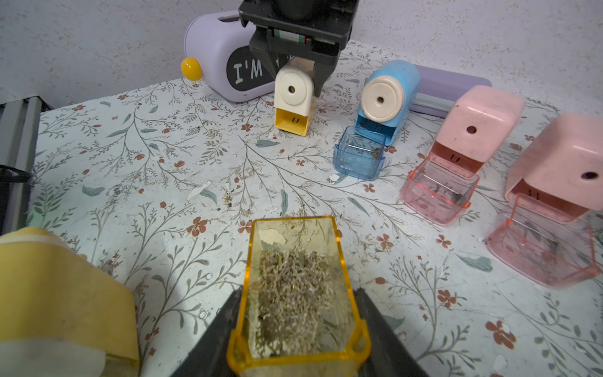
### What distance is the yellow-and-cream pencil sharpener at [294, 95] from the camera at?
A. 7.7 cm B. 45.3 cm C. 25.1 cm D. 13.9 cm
C

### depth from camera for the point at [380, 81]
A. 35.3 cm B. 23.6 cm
B

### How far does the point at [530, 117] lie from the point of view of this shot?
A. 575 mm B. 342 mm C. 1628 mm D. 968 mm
B

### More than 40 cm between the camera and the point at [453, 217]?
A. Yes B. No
B

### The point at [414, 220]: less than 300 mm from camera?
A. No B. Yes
B

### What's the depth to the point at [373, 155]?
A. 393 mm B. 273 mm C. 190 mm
B

